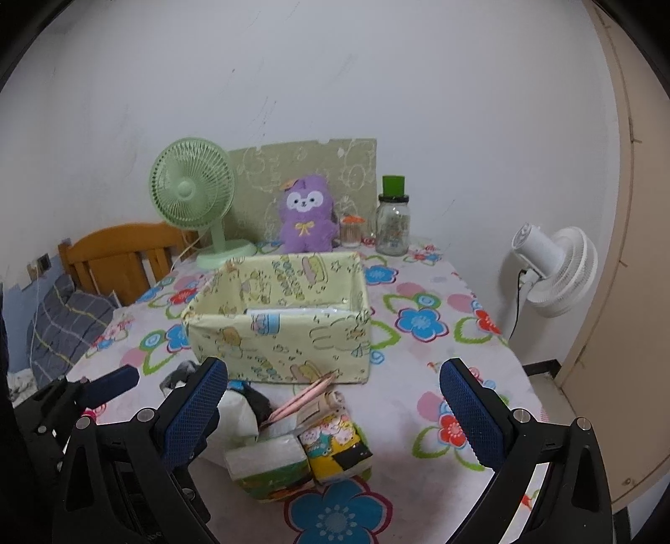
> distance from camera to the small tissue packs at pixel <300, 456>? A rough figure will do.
Roughly 14 centimeters
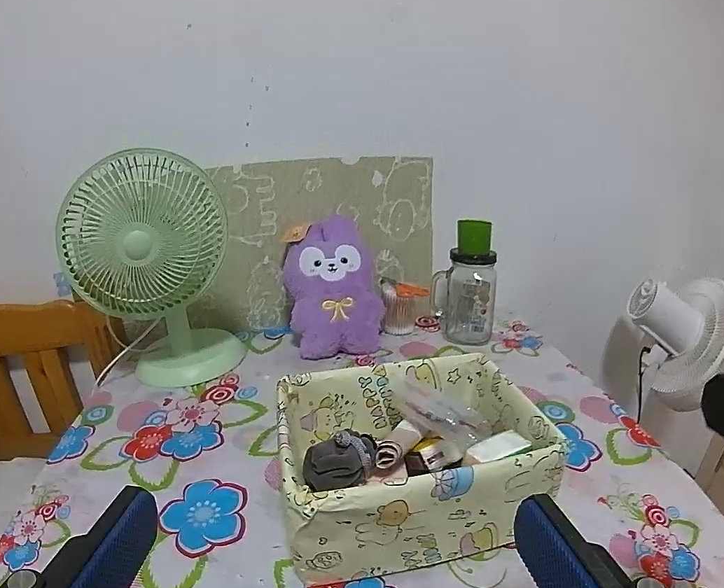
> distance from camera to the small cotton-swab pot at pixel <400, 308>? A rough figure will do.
Roughly 68 centimeters
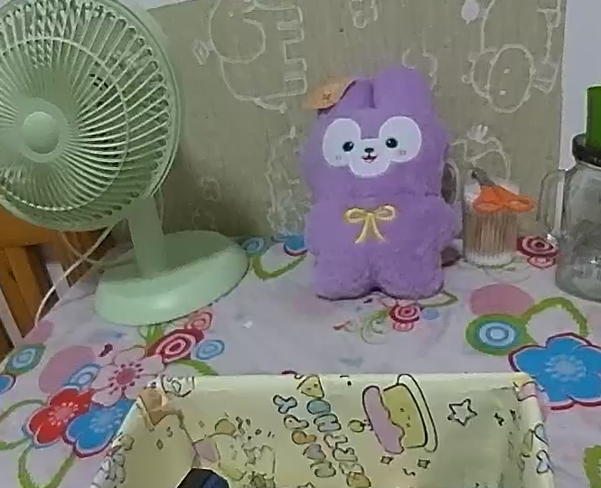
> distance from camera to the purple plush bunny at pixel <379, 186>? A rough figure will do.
Roughly 48 centimeters
